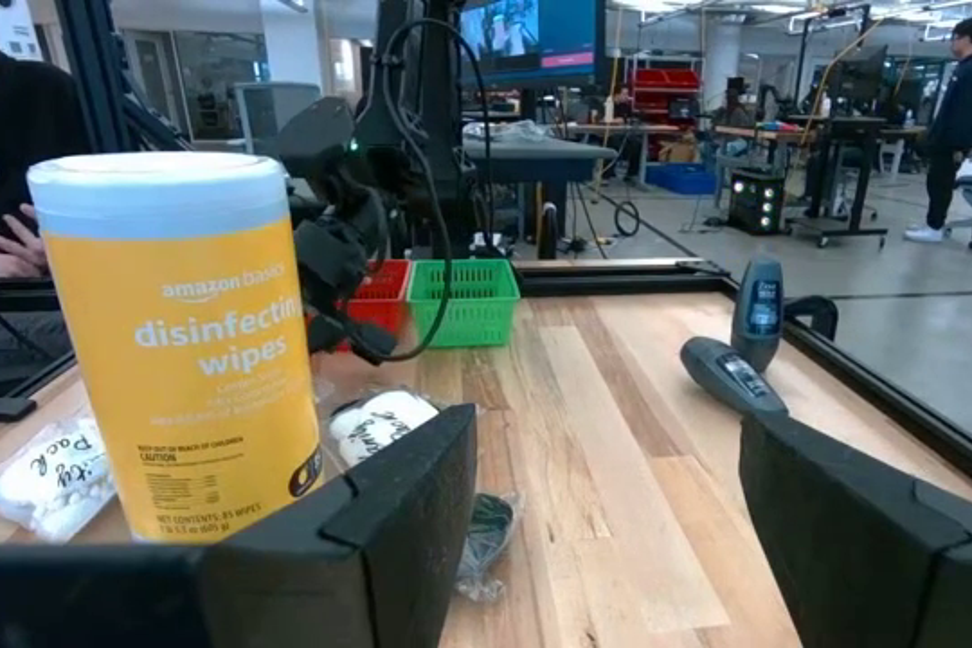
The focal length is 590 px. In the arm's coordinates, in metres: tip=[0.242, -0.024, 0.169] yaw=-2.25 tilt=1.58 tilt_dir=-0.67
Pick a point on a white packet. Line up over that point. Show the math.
White packet: pixel (51, 486)
Spot straight below the gripper: below the picture
Offset right in the picture: about -0.301 m
Offset up in the picture: about 0.188 m
Picture right, in the arm's axes = (cos(yaw), sin(yaw)) = (cos(-2.25), sin(-2.25)) = (-0.628, -0.778)
Picture up, in the arm's axes = (-sin(yaw), cos(yaw)) = (0.778, -0.628)
Move = offset right * picture right + offset up * picture up = -0.301 * (-0.628, -0.778) + 0.188 * (0.778, -0.628) = (0.335, 0.116) m
New position = tip + move = (0.242, -0.024) + (0.335, 0.116) = (0.577, 0.092) m
Distance to move = sqrt(0.335^2 + 0.116^2) = 0.355 m
Already lined up (within 0.02 m)? 0.355 >= 0.02, so no
